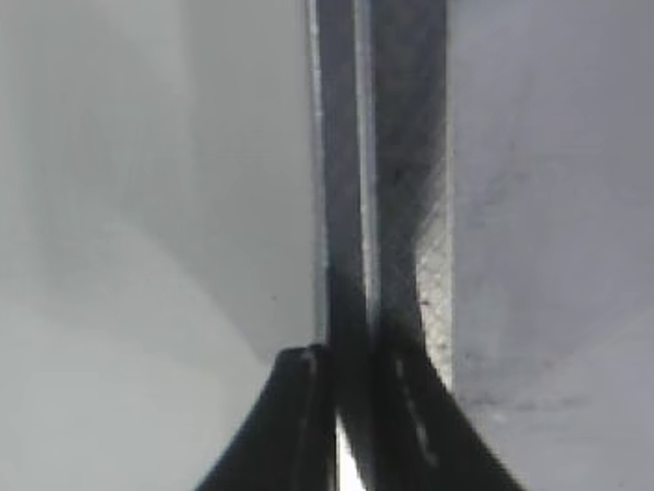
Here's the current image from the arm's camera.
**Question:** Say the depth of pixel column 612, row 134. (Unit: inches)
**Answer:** Roughly 5.1in from the viewpoint.

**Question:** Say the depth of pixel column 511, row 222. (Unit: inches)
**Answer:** Roughly 5.3in from the viewpoint.

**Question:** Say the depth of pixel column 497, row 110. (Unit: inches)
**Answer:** Roughly 5.0in from the viewpoint.

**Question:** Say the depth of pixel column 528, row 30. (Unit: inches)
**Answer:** Roughly 4.9in from the viewpoint.

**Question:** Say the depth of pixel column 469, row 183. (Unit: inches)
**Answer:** Roughly 5.2in from the viewpoint.

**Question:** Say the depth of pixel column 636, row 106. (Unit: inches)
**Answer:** Roughly 5.1in from the viewpoint.

